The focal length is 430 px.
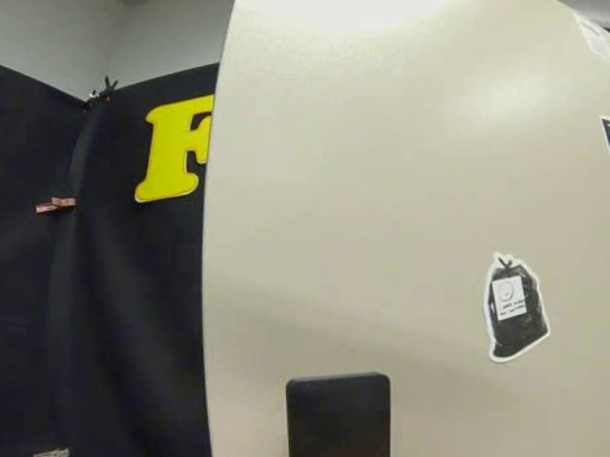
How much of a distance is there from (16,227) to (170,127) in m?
0.432

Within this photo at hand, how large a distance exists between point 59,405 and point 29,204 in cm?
53.9

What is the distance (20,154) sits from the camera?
850 millimetres

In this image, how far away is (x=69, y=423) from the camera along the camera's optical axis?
2.569ft

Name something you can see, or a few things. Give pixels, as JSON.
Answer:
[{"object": "door", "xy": [418, 239]}]

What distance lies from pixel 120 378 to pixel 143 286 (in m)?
0.227

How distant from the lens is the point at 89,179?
3.146 ft

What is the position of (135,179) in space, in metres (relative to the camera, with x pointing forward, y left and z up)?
(0.912, 0.377, 0.143)

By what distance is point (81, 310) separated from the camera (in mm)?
871

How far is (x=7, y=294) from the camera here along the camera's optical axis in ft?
2.567

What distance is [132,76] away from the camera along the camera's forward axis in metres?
1.339

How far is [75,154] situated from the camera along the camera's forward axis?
98.7 centimetres

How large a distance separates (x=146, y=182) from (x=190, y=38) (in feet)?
2.571

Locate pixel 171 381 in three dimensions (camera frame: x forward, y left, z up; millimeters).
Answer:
(769, 273, -332)

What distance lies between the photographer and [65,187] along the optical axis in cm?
96.9
